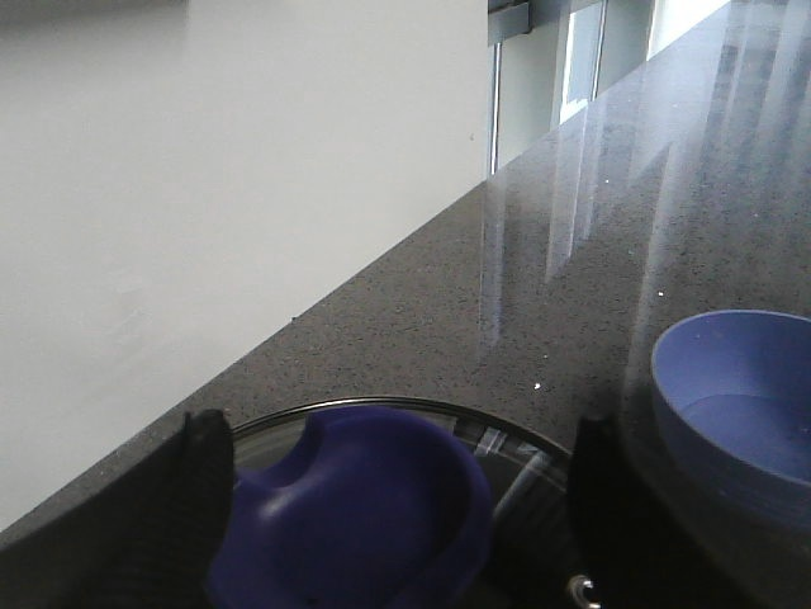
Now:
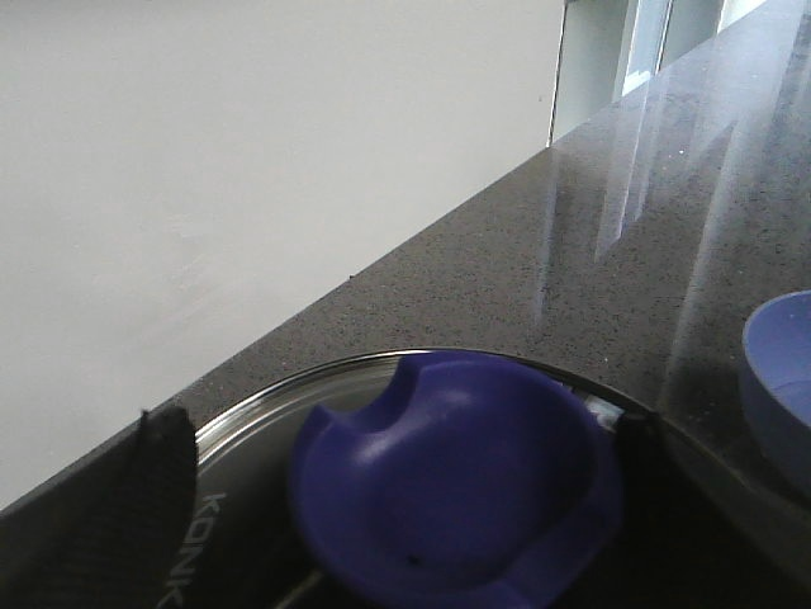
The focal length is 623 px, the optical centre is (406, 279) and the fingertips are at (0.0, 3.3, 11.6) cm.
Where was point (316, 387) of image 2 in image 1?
[247, 442]
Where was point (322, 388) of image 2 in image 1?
[253, 444]
